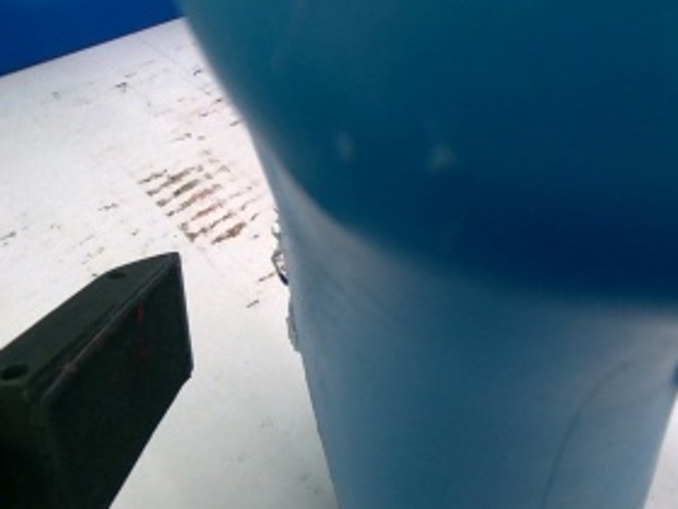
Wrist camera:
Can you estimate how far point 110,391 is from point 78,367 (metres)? They're about 0.008 metres apart.
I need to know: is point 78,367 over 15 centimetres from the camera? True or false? False.
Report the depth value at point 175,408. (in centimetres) About 18.1 centimetres.
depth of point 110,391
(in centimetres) Point 110,391 sits about 7.2 centimetres away.
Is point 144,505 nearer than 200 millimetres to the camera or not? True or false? True.
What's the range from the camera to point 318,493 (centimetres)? Approximately 15.5 centimetres.
